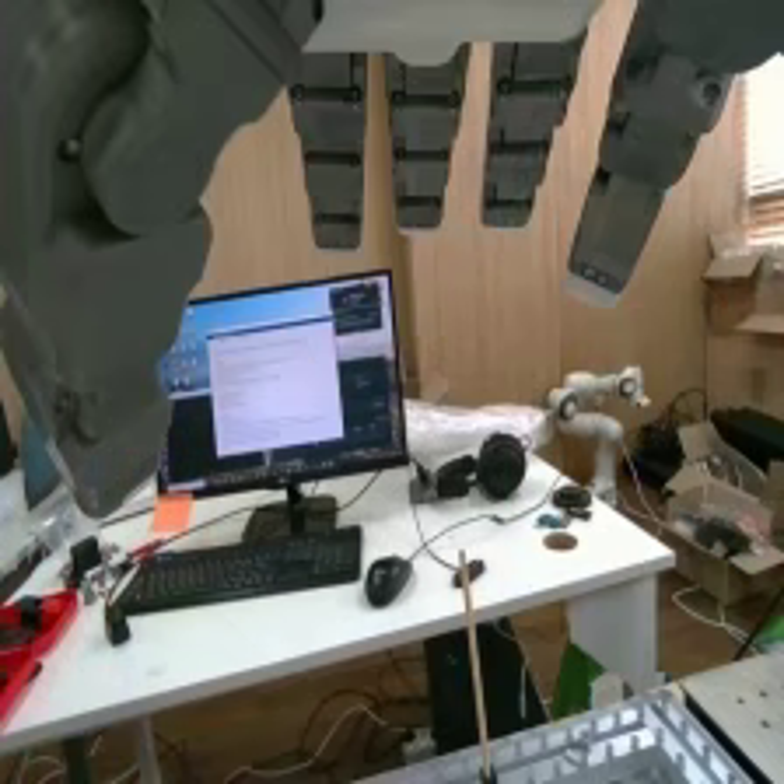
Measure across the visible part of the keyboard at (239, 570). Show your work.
Physical span ≈ 43.3 cm
Opposite edges: (126, 588), (358, 553)
Span in pixels = √((358 - 126)² + (588 - 553)²) = 235 px
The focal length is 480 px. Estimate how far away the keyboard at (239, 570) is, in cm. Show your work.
Depth = focal length × physical span / span in pixels = 480 × 43.3 / 235 = 88.4 cm
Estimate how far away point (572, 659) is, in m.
1.22
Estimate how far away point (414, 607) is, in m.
0.76
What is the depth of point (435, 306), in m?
2.61
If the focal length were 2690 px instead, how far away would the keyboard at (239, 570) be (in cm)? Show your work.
Depth = focal length × physical span / span in pixels = 2690 × 43.3 / 235 = 495.6 cm
